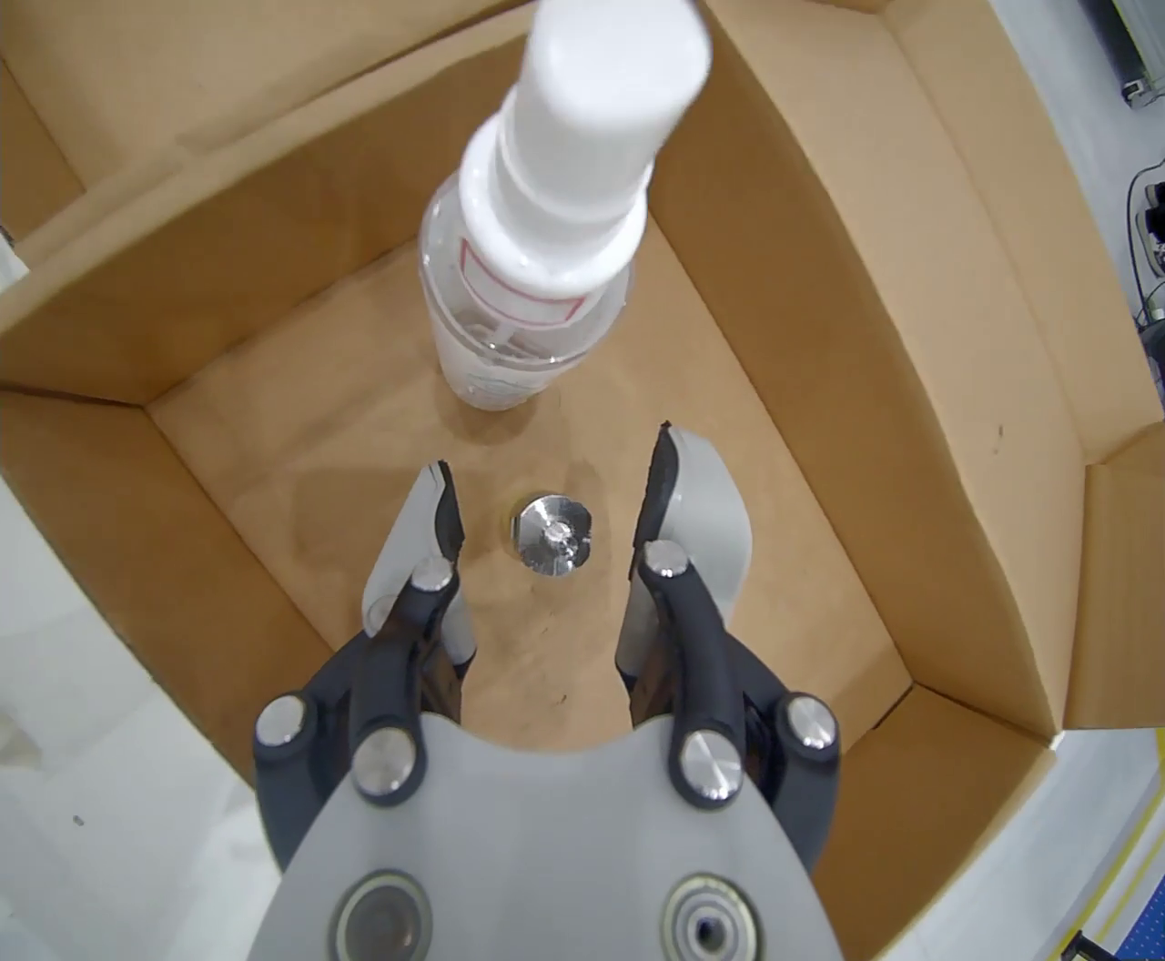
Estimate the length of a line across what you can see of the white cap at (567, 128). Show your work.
Real span ≈ 1.7 cm
Edges: (504, 103), (651, 163)
Span in the image = √((651 − 504)² + (163 − 103)²) = 159 px
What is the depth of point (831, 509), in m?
0.199
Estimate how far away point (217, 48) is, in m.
0.146
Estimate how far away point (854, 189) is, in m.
0.133
